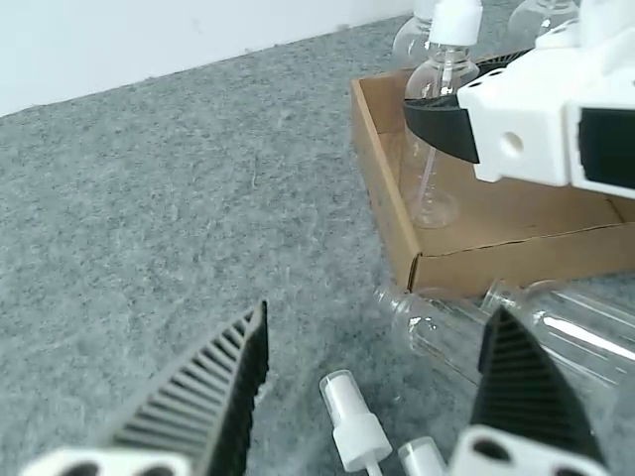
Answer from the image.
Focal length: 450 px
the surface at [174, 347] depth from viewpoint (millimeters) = 248
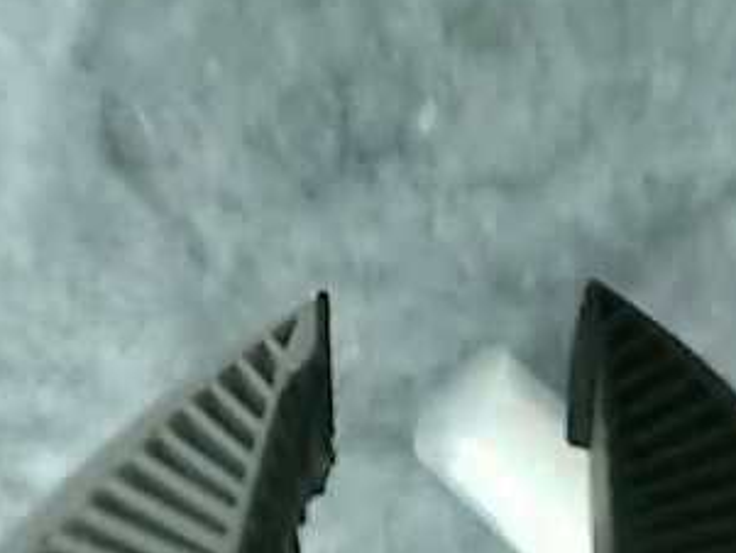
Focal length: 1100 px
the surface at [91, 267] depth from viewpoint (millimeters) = 147
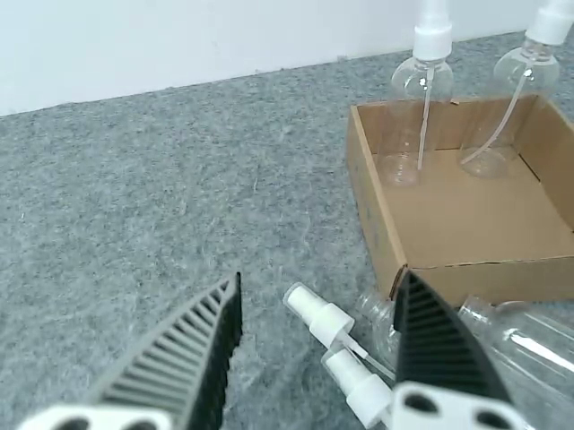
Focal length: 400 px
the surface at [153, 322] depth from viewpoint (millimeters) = 252
